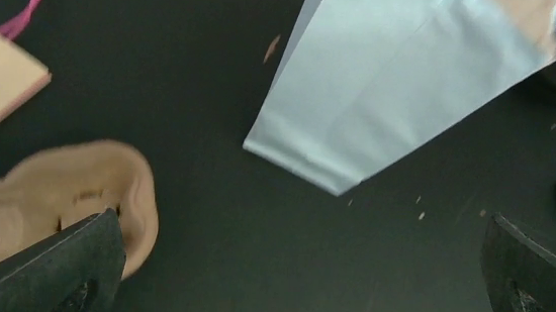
Q: Would the gripper still be short of the brown pulp cup carrier after advancing 80mm in the direction it points? Yes or no?
A: yes
Q: Figure out the distance from the fingertips to the bag at (432,11). Tell me briefly.
A: Estimated at 150mm.
Q: For the brown pulp cup carrier, what's the left/right correction for the gripper? Tell me briefly.
A: 190mm left or so.
